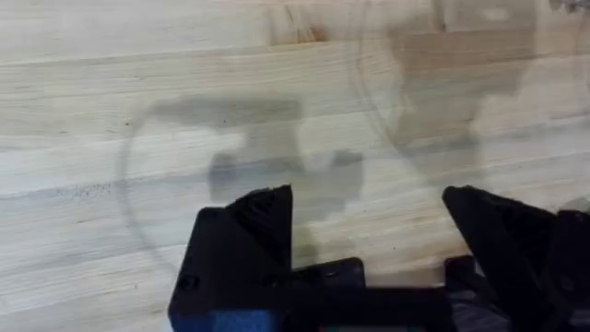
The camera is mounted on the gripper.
Order pixel column 394, row 195 and pixel column 121, row 166 by distance to the camera: which is closest?
(1) pixel column 121, row 166
(2) pixel column 394, row 195
1

What's the distance from my viewpoint to pixel column 386, row 95?
(1) 64 centimeters
(2) 44 centimeters
2

Tell me how far into the scene pixel column 52, row 256 sits, measured from the camera.
(1) 39 centimeters
(2) 55 centimeters
(3) 28 centimeters
1

Along the viewing direction, how far away is pixel column 104, row 223?
(1) 13 centimeters
(2) 23 centimeters
(3) 69 centimeters
(4) 40 centimeters
4

Give me the depth of pixel column 146, row 268.
(1) 41 centimeters
(2) 28 centimeters
1

does pixel column 383, row 71 sit further than 30 centimeters away from the lens
(1) Yes
(2) No
1

